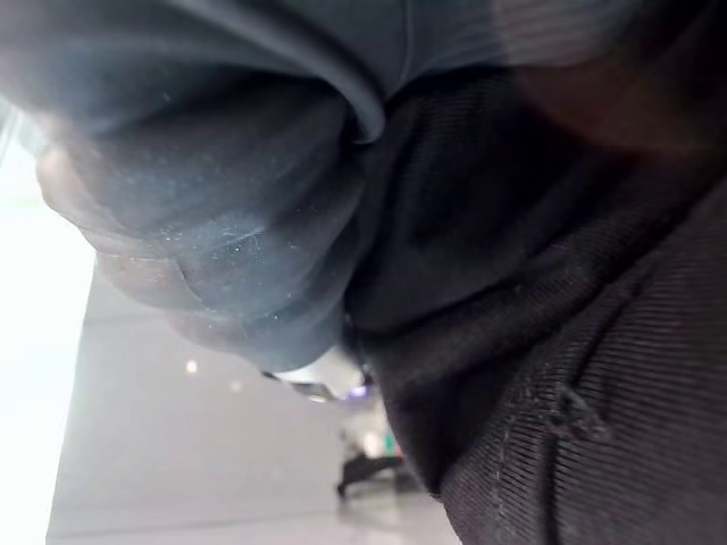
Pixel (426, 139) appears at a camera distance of 3 inches.
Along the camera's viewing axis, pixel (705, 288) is 2 inches out.
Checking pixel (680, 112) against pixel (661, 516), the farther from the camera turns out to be pixel (680, 112).
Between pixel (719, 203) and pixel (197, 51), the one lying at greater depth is pixel (719, 203).
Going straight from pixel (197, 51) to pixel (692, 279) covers 3 inches.
